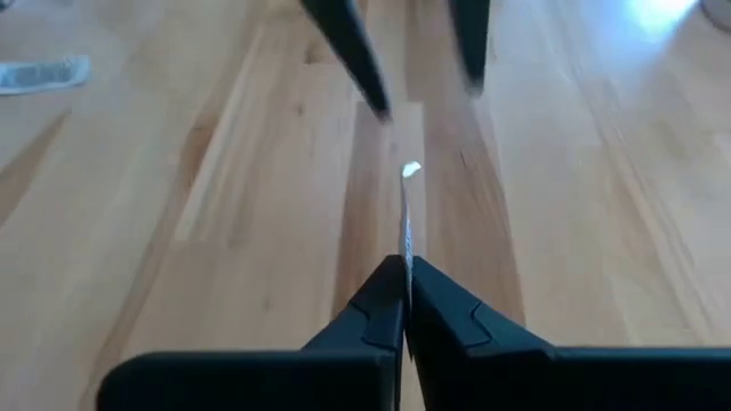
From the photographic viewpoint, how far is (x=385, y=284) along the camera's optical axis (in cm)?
8.4

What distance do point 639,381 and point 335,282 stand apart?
0.150 m

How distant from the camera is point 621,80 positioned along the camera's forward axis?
259 mm

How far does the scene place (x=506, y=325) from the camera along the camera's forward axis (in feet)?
0.211

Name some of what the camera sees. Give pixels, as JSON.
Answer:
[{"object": "thin white packet", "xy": [407, 223]}]

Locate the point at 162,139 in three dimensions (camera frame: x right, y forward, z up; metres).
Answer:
(-0.131, 0.230, 0.042)

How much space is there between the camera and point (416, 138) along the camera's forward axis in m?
0.230

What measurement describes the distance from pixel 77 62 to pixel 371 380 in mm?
348

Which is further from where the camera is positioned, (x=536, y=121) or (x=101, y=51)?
(x=101, y=51)

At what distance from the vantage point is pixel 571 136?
0.230m

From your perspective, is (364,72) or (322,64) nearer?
(364,72)

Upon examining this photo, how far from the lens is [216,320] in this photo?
0.168m

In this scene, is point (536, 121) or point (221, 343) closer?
point (221, 343)

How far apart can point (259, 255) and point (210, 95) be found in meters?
0.133

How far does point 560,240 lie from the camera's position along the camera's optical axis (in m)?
0.189

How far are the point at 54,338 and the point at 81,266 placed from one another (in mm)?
35

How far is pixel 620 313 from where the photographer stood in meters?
0.168

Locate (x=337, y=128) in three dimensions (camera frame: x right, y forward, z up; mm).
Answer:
(-22, 235, 50)
